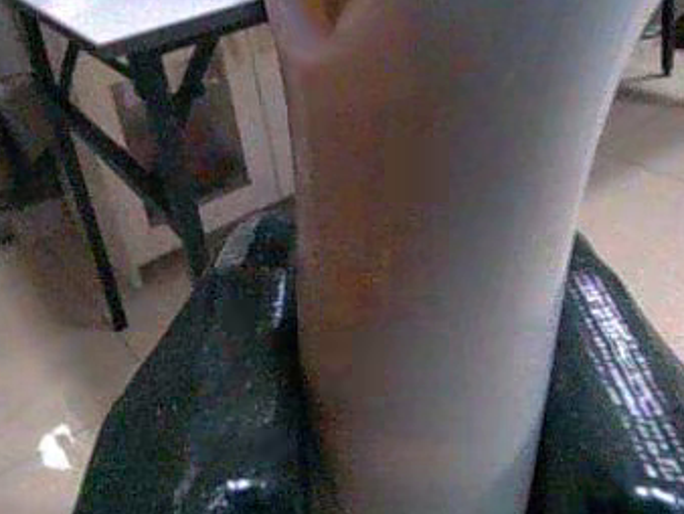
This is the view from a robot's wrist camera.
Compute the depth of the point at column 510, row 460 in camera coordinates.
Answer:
6.5 cm or so.
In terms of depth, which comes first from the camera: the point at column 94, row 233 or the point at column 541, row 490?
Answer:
I'd say the point at column 541, row 490.
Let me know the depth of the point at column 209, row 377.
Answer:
6.4 cm or so.
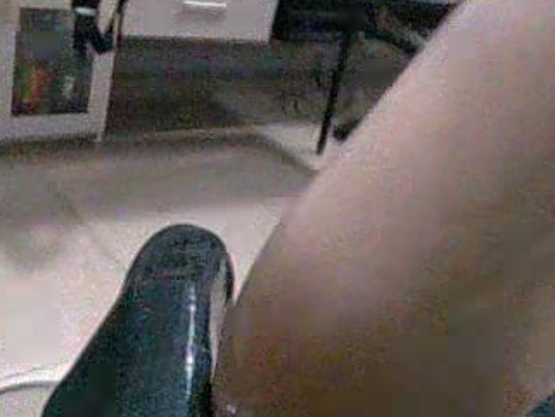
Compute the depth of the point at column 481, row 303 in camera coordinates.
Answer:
6.9 cm or so.
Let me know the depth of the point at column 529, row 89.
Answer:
6.4 cm or so.
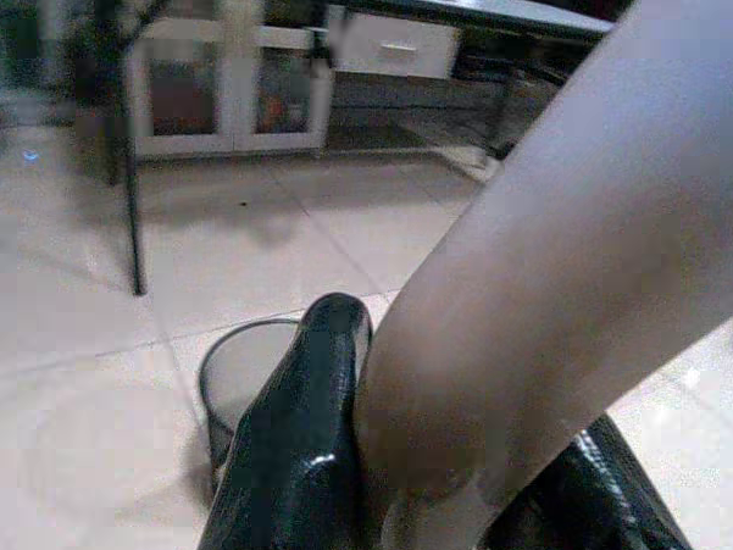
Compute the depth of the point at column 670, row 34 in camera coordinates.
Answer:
5.4 cm or so.
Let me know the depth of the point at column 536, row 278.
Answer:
6.0 cm or so.
